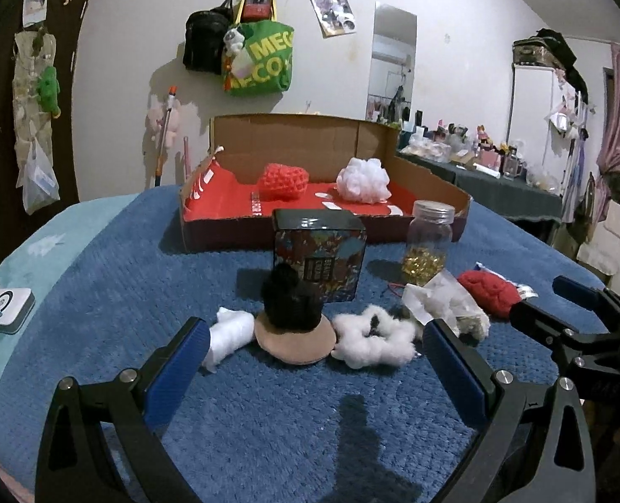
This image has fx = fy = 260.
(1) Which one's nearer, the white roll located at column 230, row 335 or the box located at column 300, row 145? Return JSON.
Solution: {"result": "white roll"}
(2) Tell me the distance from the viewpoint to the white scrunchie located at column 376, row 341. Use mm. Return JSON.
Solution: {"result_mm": 150}
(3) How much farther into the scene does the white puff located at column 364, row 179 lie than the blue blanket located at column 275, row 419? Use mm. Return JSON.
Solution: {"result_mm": 290}
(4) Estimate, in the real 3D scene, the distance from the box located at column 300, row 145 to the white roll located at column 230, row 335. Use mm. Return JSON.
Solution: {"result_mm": 417}
